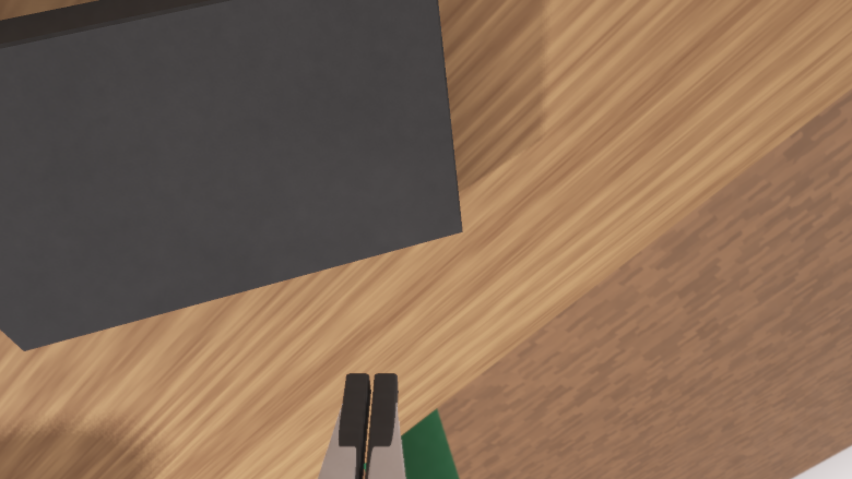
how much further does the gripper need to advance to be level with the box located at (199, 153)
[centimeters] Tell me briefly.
Still 6.8 cm.
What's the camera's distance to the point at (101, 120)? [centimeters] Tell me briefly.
About 14.7 cm from the camera.
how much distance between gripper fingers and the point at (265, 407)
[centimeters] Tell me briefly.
Estimated at 18.5 cm.
